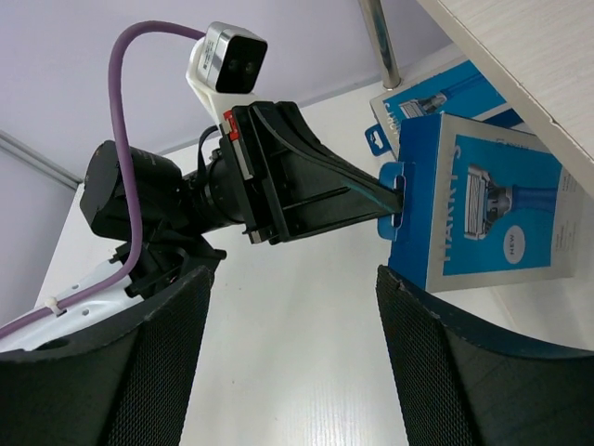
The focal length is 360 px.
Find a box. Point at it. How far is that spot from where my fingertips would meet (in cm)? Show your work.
Where the fingertips would meet: at (290, 274), depth ≈ 14.9 cm
Box: at (492, 213), depth ≈ 23.8 cm
Ahead = object depth - fingertip depth = 23.8 - 14.9 = 8.9 cm
Right of the fingertips ≈ 13.2 cm
Down from the fingertips ≈ -2.8 cm
Distance = sqrt(ahead^2 + right^2 + down^2) = sqrt(8.9^2 + 13.2^2 + (-2.8)^2) = 16.2 cm
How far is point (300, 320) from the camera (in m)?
0.508
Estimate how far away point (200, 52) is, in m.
0.255
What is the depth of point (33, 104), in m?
0.754
